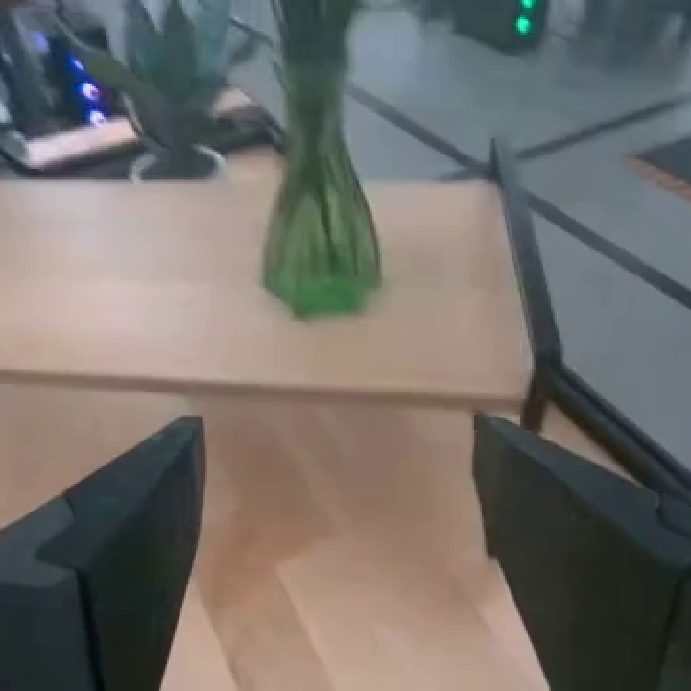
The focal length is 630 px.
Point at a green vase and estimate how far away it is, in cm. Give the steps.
Location: (321, 246)
Endpoints: (322, 66), (322, 315)
Size in the image = 315 - 66 = 249 px
Real size ≈ 12.2 cm
Distance from the camera = focal length * real size / size in the image = 630 * 12.2 / 249 = 30.9 cm
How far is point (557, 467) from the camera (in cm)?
8.4
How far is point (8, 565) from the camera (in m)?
0.060
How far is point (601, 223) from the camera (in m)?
2.046
